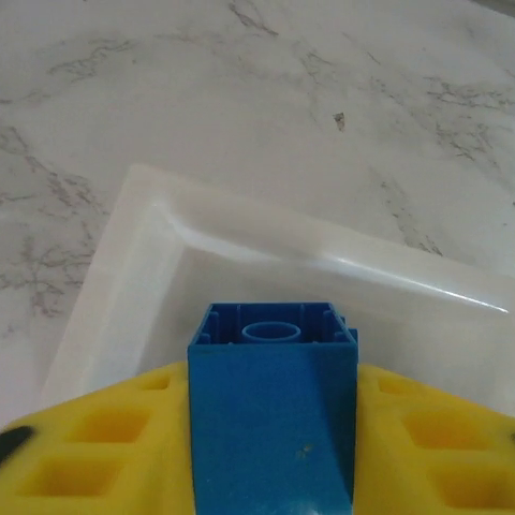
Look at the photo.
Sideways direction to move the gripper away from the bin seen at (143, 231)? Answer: Right.
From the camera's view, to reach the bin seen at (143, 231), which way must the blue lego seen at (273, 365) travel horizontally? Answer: Left.
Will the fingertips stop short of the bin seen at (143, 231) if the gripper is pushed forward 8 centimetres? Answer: No.
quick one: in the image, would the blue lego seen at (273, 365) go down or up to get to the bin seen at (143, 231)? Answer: Up.
